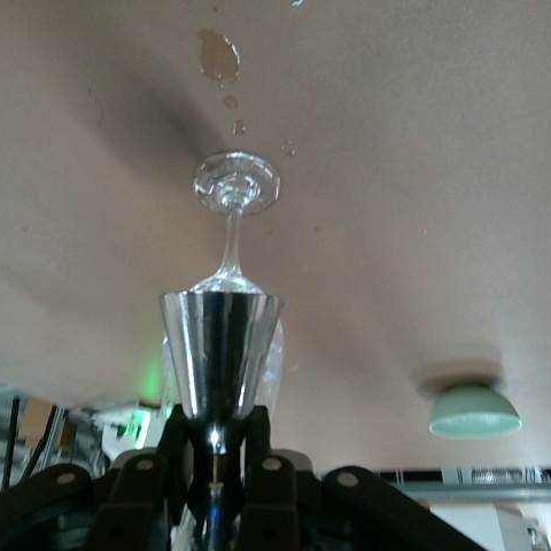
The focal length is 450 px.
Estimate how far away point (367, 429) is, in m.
0.970
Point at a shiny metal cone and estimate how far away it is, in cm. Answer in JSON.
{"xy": [218, 332], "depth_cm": 13.5}
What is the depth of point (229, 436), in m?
0.138
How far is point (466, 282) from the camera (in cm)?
46.1
